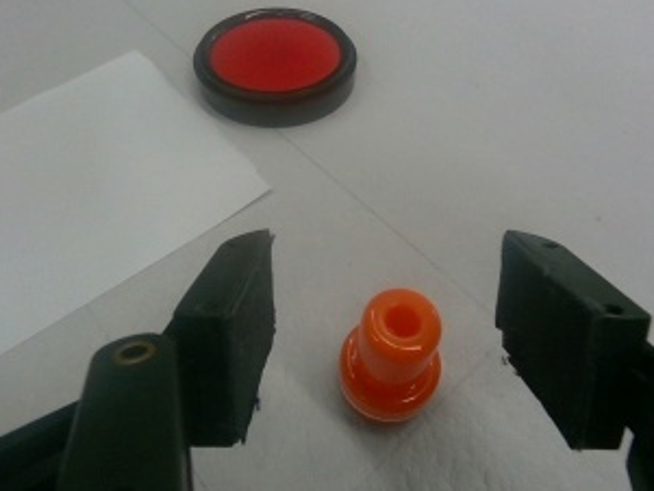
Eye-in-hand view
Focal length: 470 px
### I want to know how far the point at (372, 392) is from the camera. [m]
~0.116 m

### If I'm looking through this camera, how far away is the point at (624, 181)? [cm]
~17.7 cm

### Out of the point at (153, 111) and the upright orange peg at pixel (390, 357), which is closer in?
the upright orange peg at pixel (390, 357)

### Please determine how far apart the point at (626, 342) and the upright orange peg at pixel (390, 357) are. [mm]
~47 mm

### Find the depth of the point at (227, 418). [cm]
~7.1 cm

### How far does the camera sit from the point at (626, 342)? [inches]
~2.6 in

